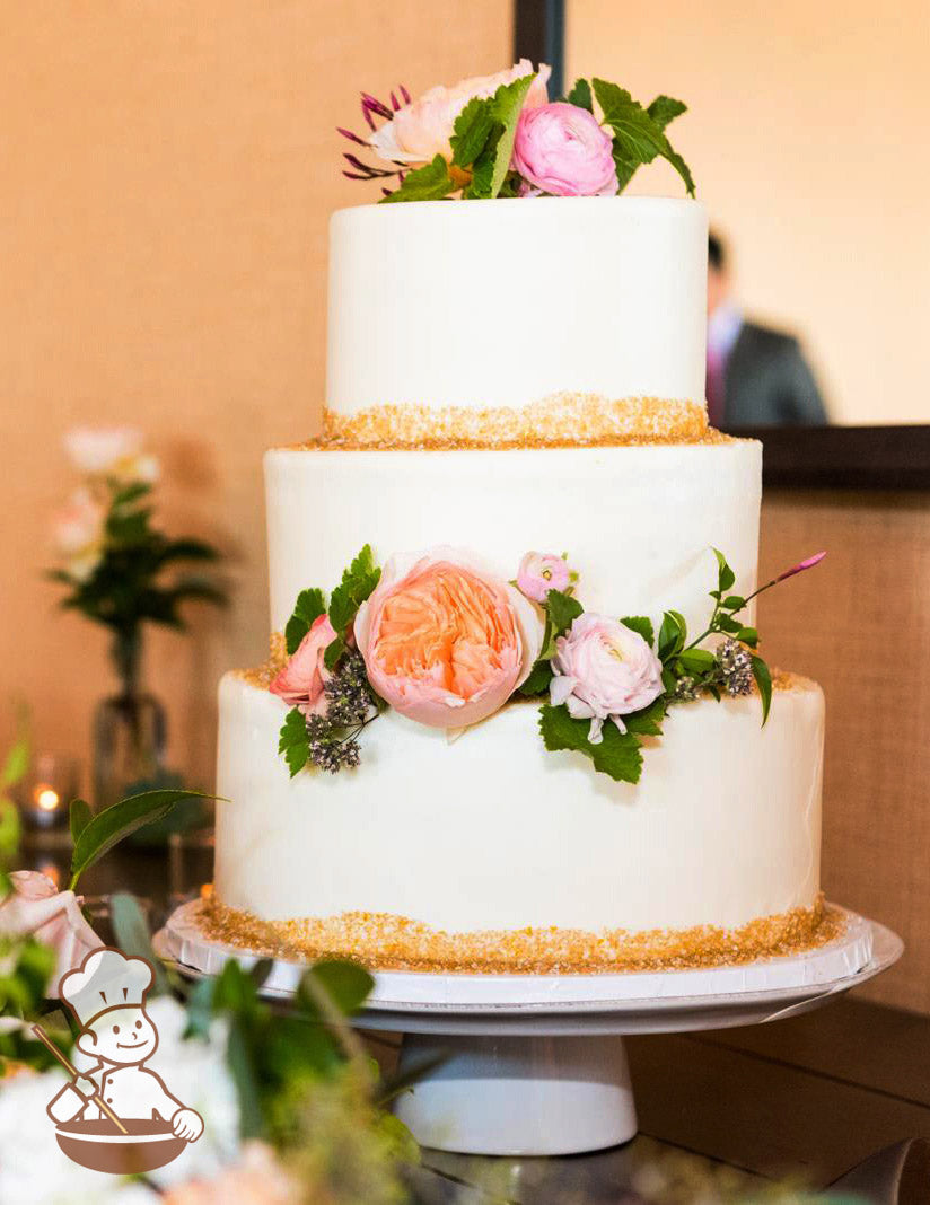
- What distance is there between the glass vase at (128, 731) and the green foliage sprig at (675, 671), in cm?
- roughly 74.1 cm
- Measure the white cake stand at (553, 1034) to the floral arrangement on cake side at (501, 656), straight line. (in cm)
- roughly 15.2 cm
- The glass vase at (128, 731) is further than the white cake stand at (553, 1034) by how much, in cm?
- roughly 70.7 cm
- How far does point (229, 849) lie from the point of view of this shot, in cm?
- roughly 106.9 cm
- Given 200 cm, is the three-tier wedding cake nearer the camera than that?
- yep
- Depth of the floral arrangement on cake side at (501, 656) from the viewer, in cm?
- roughly 94.8 cm
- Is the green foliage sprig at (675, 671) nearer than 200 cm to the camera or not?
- yep
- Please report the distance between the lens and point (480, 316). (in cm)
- roughly 102.6 cm
